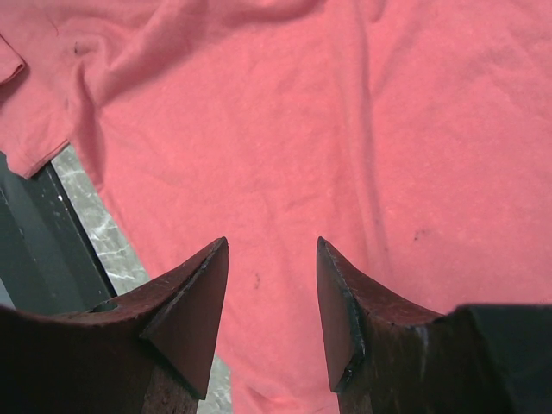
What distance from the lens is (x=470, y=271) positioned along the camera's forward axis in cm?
25.9

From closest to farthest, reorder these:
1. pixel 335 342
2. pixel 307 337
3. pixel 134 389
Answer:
pixel 134 389
pixel 335 342
pixel 307 337

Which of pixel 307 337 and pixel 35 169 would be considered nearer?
pixel 307 337

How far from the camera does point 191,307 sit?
0.093m

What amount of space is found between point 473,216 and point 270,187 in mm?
162

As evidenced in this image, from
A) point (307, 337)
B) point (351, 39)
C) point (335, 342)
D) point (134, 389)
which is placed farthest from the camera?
point (307, 337)

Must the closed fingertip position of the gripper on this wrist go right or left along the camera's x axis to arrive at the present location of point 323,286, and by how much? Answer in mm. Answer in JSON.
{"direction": "right", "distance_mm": 20}

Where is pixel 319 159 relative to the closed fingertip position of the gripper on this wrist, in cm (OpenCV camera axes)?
(3.6, -5.6, 13.2)

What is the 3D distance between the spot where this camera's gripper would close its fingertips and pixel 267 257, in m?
0.149

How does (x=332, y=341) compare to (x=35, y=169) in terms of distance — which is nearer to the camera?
(x=332, y=341)

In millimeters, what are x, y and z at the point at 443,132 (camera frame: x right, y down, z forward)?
(123, -56, 258)

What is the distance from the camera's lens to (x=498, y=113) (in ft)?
0.816

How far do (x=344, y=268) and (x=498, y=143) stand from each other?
21.1cm

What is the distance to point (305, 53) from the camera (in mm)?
279

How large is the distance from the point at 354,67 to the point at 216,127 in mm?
127

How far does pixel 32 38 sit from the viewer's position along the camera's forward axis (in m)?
0.342

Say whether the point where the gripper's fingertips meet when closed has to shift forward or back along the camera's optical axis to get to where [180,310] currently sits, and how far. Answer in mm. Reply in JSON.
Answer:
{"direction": "back", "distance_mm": 66}

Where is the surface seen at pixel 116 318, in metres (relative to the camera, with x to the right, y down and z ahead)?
(-0.031, 0.021, 0.063)

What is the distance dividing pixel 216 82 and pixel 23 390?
0.956 feet

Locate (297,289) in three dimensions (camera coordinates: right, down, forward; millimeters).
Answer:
(13, 72, 291)

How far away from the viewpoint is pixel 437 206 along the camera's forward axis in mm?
262

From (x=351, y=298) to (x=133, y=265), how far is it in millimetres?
300

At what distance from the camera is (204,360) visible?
0.110 meters

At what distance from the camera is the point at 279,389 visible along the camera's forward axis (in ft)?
0.974

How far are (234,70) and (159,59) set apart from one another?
69 mm

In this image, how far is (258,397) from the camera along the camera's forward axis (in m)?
0.304

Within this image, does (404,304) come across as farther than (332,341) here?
No
